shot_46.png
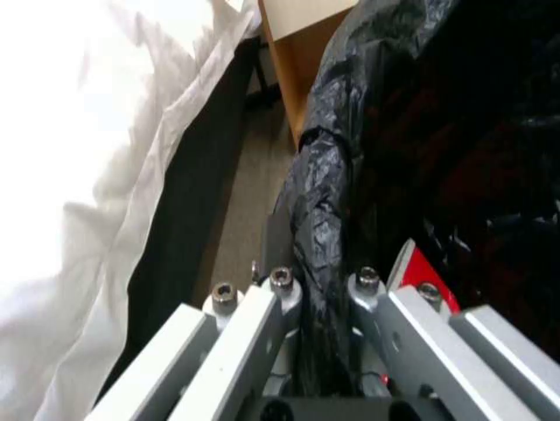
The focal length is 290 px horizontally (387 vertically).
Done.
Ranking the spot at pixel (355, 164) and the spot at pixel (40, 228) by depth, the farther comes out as the spot at pixel (40, 228).
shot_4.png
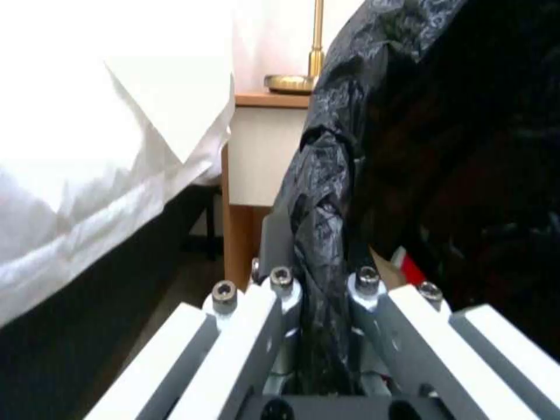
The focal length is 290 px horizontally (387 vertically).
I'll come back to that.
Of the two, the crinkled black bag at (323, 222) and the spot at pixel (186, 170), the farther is the spot at pixel (186, 170).
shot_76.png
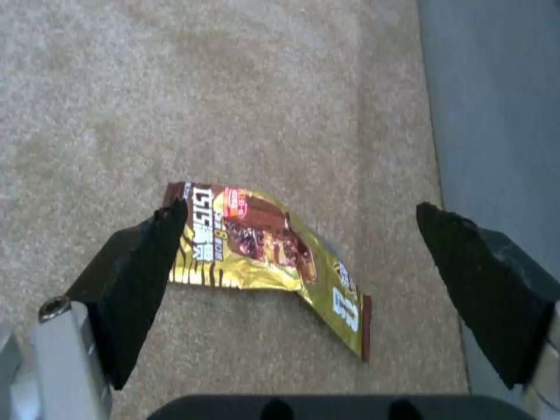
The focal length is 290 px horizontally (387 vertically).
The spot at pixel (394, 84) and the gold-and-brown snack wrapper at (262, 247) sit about 33.6 cm from each other.
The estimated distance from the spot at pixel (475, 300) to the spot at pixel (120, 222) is 24.7 cm.
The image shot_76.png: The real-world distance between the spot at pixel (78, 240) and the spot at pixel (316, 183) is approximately 22.7 cm.
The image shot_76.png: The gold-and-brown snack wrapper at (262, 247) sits 23.9 cm from the camera.
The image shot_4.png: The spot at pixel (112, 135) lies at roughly 27.6 cm from the camera.
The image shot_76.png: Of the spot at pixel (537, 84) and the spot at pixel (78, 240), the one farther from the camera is the spot at pixel (537, 84).
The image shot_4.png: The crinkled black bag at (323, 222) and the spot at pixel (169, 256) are 53.6 cm apart.
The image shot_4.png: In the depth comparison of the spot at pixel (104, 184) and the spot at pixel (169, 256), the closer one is the spot at pixel (104, 184).
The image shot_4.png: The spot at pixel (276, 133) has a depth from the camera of 54.8 cm.
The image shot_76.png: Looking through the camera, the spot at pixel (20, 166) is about 23.3 cm away.
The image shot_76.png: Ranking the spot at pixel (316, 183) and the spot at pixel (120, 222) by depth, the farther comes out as the spot at pixel (316, 183).
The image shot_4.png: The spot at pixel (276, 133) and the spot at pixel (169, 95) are 26.2 cm apart.
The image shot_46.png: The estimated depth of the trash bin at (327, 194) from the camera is 10.5 cm.
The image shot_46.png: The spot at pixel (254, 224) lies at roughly 82.6 cm from the camera.
